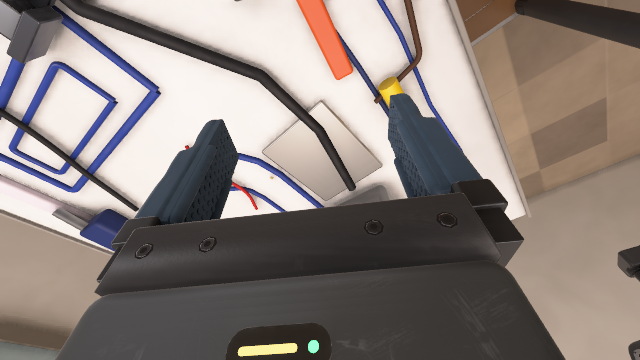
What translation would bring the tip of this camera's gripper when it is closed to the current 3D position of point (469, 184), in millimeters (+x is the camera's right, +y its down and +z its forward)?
(54, 33, -71)

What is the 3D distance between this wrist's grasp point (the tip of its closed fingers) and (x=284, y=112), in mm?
366

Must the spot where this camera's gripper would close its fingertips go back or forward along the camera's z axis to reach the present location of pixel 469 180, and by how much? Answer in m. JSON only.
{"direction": "back", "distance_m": 0.069}

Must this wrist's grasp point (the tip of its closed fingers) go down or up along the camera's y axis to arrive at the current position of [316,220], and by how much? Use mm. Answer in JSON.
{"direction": "down", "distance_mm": 42}

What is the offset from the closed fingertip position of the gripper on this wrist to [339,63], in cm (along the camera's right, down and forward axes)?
(4.0, -16.7, 27.5)

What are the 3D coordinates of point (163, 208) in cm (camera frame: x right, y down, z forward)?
(-5.8, 1.1, 9.2)

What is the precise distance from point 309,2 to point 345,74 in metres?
0.120

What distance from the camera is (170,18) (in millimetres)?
386

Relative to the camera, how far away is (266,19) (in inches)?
15.35

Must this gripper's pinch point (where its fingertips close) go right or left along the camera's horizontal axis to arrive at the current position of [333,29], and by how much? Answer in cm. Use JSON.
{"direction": "right", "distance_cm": 2.8}

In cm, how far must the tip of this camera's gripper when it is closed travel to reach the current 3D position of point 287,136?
37.9

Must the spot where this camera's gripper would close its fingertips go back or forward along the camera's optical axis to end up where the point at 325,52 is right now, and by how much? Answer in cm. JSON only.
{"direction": "forward", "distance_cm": 26.3}

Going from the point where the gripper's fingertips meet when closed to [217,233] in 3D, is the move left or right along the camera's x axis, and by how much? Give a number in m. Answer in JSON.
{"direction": "left", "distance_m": 0.021}

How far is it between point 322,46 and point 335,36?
0.025m

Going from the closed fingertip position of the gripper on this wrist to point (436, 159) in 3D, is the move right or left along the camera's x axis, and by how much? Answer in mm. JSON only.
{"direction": "right", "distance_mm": 50}

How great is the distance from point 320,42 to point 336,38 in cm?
2.6

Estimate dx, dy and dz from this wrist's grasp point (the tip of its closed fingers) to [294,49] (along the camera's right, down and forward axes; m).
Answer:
(-0.036, -0.188, 0.269)

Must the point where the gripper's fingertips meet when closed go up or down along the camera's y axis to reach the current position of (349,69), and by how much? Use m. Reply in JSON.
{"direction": "up", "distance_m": 0.160}

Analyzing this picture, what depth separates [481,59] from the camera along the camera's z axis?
114.4 cm

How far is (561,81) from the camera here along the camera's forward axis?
1222 millimetres
